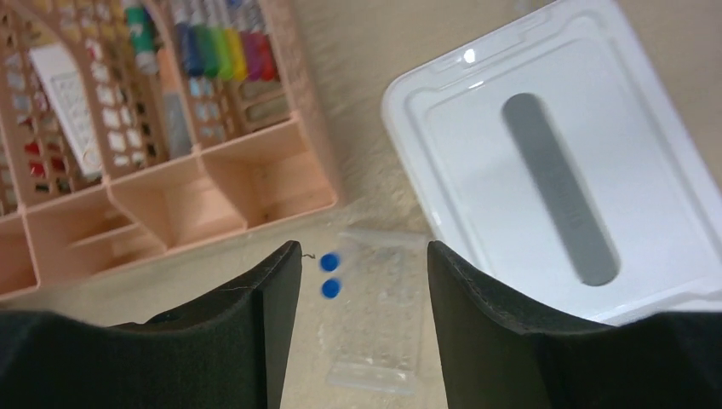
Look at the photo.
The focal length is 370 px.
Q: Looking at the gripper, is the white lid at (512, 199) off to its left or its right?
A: right
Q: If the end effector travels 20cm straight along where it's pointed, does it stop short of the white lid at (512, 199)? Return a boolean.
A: false
